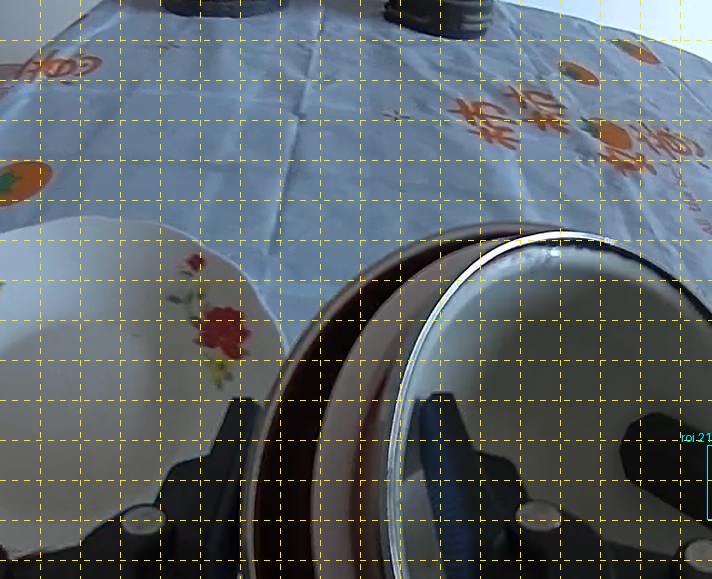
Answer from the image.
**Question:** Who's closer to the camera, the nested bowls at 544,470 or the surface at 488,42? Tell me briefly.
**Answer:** The nested bowls at 544,470 is closer to the camera.

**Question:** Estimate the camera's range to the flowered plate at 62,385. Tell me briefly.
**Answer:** About 9 inches.

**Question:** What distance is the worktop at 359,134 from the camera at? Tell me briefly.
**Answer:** 16 inches.

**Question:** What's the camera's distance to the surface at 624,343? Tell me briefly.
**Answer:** Somewhere near 5 inches.

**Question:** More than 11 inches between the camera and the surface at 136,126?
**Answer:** Yep

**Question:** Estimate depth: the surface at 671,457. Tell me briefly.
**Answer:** 5 inches or so.

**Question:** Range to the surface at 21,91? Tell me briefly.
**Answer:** I'd say 16 inches.

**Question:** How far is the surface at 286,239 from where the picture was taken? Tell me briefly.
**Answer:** Maybe 13 inches.

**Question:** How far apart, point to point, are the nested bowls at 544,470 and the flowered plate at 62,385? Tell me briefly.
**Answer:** They're about 8 inches apart.

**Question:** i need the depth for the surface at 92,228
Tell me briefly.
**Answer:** 10 inches from the camera.

